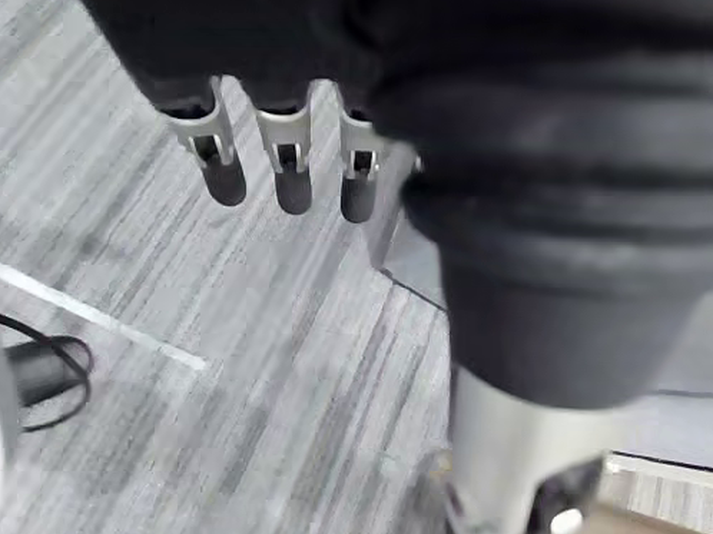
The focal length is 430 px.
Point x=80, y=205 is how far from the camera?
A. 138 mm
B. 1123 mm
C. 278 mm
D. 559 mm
D. 559 mm

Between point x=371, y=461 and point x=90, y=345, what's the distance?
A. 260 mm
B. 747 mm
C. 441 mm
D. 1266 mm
C. 441 mm

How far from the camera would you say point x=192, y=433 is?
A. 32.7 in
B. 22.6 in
B. 22.6 in

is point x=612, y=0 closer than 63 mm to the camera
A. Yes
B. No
A. Yes

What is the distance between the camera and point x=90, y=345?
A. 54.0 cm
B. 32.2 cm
A. 54.0 cm

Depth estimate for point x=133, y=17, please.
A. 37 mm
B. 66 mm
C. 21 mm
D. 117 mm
B. 66 mm

